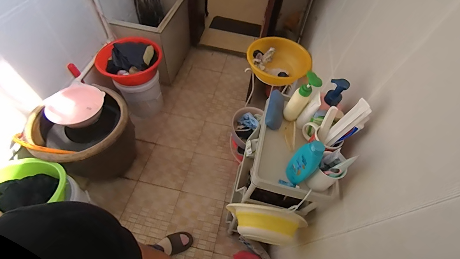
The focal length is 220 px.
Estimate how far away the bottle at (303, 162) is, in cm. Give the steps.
Edges: (323, 143), (287, 179)
Actual size ≈ 13.0 cm
Apparent size = √((323 - 287)² + (179 - 143)²) = 51 px
Distance from the camera = focal length × actual size / apparent size = 220 × 13.0 / 51 = 56.1 cm
